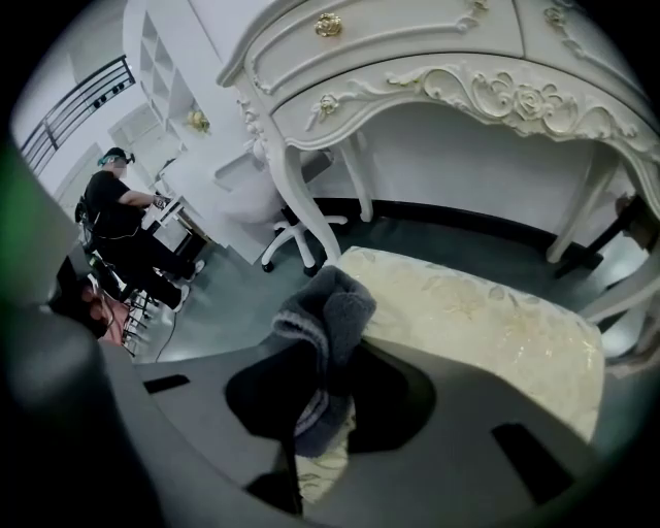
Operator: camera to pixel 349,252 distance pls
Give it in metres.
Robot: I'd estimate 0.185 metres.
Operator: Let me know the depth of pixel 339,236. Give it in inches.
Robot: Estimated at 33.9 inches.
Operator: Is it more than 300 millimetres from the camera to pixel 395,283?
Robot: No.
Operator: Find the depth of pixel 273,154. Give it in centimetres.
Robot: Its depth is about 31.0 centimetres.
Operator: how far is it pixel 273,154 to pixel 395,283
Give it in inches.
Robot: ~14.8 inches
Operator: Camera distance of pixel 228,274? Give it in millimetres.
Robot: 1048 millimetres or so.
